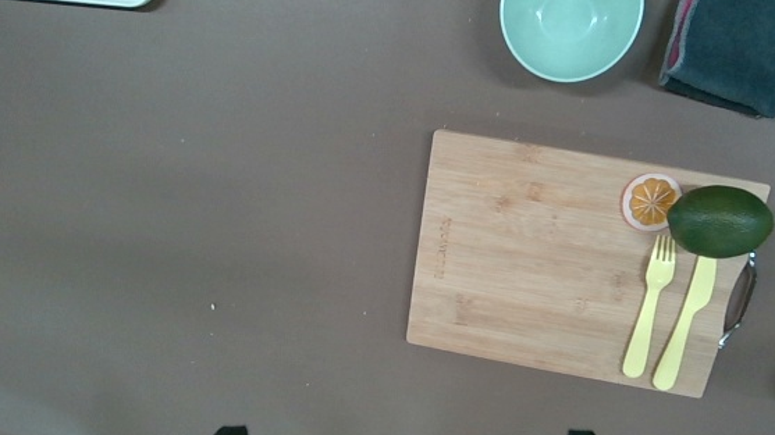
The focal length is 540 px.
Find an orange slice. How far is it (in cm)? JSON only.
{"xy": [647, 199], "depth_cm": 52.2}
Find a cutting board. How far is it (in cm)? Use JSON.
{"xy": [530, 268], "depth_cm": 56.2}
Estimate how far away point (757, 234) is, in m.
0.463
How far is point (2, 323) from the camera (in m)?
0.697
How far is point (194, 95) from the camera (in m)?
0.577
